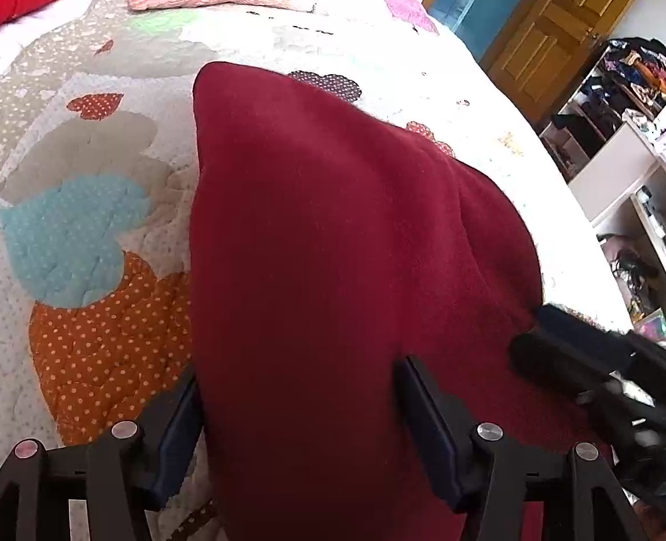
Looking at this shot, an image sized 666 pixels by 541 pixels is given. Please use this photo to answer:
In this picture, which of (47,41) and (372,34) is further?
(372,34)

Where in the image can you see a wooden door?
(565,8)

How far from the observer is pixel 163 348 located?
0.514ft

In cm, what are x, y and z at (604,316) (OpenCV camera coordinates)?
(29.4, 4.7, 30.0)

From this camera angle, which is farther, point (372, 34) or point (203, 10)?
point (372, 34)

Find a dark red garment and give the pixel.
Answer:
[339,256]

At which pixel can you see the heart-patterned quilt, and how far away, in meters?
[79, 232], 0.173 meters

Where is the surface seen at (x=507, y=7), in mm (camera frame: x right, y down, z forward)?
(1728, -2504, 2417)

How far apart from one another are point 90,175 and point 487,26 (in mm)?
3774

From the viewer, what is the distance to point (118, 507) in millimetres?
46

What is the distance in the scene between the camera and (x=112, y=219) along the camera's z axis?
18.5 centimetres

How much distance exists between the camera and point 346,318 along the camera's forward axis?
0.114 m

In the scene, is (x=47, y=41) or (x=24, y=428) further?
(x=47, y=41)

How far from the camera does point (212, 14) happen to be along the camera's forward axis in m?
0.382

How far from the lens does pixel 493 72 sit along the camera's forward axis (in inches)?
110.76

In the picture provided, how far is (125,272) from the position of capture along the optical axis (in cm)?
17.0

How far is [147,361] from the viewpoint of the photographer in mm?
150

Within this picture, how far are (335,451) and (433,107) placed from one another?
0.455 m

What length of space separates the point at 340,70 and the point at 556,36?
3.002 metres

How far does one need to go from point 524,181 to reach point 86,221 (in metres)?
0.450
